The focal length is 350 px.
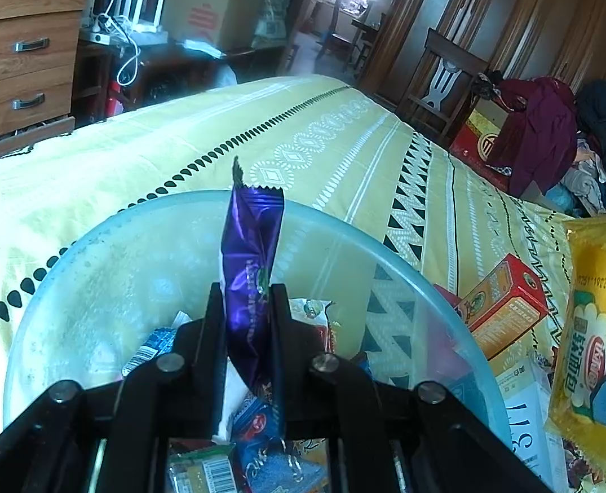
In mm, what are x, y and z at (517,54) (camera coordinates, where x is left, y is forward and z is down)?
(-1354, 1552, -1074)

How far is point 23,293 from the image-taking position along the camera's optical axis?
0.220 metres

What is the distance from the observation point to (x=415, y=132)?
1237 millimetres

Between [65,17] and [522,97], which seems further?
[522,97]

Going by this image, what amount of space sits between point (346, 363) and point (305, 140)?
677mm

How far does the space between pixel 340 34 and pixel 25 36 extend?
4.173 meters

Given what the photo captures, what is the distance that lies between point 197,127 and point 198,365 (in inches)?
21.40

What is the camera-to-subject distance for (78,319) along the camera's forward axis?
0.154m

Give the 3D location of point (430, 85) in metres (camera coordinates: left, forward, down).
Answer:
(-0.796, 1.800, -0.917)

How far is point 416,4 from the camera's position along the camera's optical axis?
5.338 ft

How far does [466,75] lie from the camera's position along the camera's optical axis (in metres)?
1.688

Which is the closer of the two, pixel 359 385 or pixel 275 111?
pixel 359 385

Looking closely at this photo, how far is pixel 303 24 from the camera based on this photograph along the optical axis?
1860mm

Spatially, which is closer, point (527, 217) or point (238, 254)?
point (238, 254)

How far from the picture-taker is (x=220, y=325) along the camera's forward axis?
91 mm

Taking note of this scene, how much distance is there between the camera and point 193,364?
77mm

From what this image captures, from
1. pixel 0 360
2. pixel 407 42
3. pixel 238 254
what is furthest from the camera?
pixel 407 42

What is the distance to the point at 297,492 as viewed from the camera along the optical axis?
0.158 metres

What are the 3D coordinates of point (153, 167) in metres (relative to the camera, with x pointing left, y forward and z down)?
(0.201, 0.426, -0.105)

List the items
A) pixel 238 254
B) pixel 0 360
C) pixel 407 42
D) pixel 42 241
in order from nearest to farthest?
pixel 238 254 < pixel 0 360 < pixel 42 241 < pixel 407 42

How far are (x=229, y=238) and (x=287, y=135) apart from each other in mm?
639

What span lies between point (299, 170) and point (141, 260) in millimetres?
429
